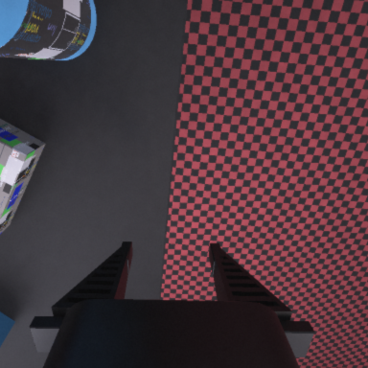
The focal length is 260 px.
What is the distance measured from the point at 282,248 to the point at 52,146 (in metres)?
1.338

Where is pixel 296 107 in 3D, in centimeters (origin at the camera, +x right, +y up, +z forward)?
(44.9, 30.5, 105.9)

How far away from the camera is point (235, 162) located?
1.140m

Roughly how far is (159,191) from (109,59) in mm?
126

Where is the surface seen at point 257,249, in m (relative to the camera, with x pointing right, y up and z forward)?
(0.376, -0.341, 1.348)

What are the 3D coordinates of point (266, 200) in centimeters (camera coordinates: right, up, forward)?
(38.7, -8.0, 123.0)

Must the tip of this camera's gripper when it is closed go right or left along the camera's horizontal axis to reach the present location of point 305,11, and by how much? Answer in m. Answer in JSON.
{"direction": "right", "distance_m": 0.429}

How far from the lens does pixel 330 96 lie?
41.28 inches

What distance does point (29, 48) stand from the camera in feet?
0.416

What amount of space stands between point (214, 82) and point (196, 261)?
0.883 metres

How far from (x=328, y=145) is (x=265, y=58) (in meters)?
0.459

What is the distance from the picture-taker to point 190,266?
4.508ft

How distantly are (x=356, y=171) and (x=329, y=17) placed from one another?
2.103ft

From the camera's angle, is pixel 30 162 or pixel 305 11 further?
pixel 305 11

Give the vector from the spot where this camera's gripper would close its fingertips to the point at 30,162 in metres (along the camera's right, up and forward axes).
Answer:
(-0.126, 0.063, 0.044)

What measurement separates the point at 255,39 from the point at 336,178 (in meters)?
0.707

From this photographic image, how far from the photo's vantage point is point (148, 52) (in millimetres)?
205

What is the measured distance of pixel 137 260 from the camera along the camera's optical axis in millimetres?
292

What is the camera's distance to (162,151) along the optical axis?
240 mm

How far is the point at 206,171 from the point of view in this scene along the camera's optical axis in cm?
114.9

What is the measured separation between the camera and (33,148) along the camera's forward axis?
0.694 feet
